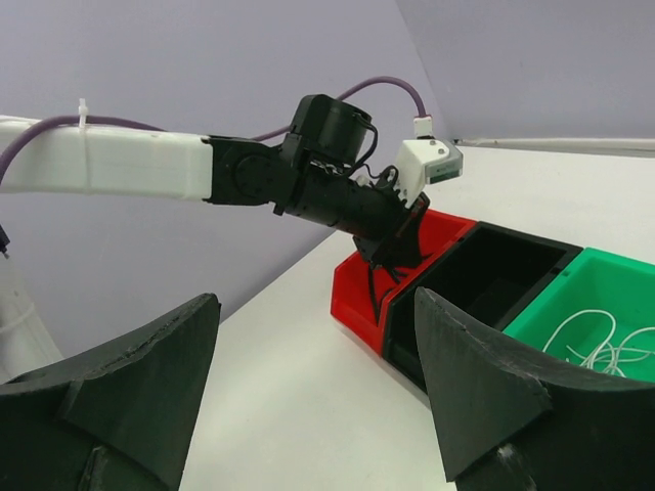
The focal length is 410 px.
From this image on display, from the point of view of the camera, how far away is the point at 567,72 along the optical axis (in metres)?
0.57

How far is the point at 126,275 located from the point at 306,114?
45.0 cm

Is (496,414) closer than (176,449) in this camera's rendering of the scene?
Yes

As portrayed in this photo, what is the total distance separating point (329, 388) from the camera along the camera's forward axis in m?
0.47

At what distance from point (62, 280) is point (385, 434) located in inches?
20.99

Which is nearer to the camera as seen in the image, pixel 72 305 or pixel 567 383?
pixel 567 383

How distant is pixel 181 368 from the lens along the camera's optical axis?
0.11 meters

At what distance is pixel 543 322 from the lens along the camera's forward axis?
1.060ft

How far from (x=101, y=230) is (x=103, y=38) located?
0.905 feet

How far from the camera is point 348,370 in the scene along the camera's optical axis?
1.563 ft

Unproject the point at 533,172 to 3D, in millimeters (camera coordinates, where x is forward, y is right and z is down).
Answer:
(603, 307, -114)

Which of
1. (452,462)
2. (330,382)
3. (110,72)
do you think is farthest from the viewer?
(110,72)

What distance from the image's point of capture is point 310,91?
2.314ft

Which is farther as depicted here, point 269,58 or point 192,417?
point 269,58

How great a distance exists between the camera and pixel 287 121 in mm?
701

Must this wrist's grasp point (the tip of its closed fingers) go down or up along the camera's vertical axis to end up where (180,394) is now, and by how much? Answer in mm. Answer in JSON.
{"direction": "down", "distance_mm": 21}

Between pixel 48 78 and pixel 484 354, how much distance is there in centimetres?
66.2

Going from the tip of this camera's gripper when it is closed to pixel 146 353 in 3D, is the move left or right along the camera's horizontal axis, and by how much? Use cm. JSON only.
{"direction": "left", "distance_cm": 3.6}

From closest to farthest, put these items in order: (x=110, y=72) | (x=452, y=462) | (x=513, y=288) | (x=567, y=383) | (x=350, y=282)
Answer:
1. (x=567, y=383)
2. (x=452, y=462)
3. (x=513, y=288)
4. (x=350, y=282)
5. (x=110, y=72)

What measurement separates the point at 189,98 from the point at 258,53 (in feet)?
0.44

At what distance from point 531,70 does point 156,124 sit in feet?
1.91

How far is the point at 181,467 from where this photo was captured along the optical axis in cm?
11.1

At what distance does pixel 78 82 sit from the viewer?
1.824 ft

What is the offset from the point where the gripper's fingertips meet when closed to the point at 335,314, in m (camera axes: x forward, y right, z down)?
(0.375, 0.013, 0.067)

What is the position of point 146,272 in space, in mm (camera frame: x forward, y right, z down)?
(667, -302, 40)

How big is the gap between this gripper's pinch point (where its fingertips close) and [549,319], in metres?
0.26

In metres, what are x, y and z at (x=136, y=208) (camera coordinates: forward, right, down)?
(0.635, -0.304, -0.063)
